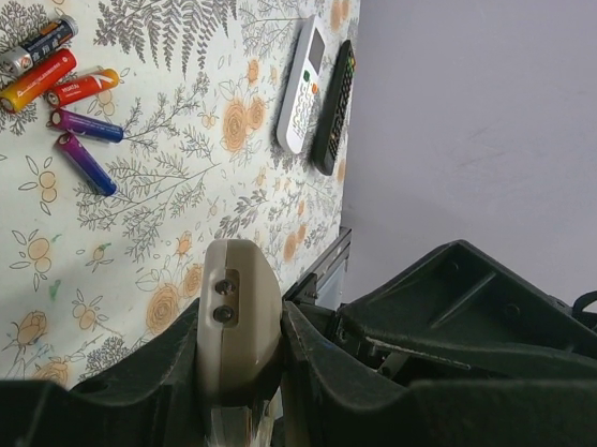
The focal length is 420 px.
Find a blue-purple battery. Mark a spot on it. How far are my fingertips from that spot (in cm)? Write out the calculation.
Where the fingertips would meet: at (245, 306), depth: about 14.9 cm
Blue-purple battery: at (65, 120), depth: about 21.0 cm
Ahead = object depth - fingertip depth = 21.0 - 14.9 = 6.1 cm
Right of the fingertips: about -9.1 cm
Down from the fingertips: about -8.6 cm
Straight-line distance = sqrt(ahead^2 + right^2 + down^2) = sqrt(6.1^2 + (-9.1)^2 + (-8.6)^2) = 13.9 cm
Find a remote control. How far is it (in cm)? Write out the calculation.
Pixel: (303, 79)
Opposite edges: (287, 150), (319, 20)
Size in the image = sqrt((319 - 287)^2 + (150 - 20)^2) = 134 px
Physical size: about 14.6 cm
Depth = focal length * physical size / size in the image = 420 * 14.6 / 134 = 45.8 cm
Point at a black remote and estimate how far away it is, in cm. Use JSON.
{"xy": [327, 138], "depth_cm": 54.2}
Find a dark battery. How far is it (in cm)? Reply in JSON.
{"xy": [27, 54], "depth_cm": 18.6}
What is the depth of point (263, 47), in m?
0.390
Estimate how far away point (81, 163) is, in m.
0.226
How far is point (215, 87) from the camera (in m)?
0.335
